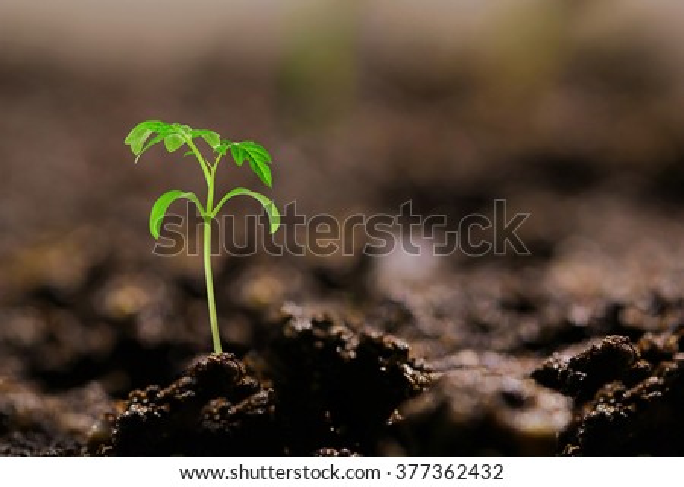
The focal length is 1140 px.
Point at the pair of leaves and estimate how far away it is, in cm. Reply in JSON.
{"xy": [207, 136], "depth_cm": 29.5}
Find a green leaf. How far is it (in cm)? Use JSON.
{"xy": [260, 200], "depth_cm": 30.2}
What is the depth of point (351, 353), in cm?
31.0
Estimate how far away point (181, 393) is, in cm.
29.9
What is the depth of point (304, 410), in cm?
30.2
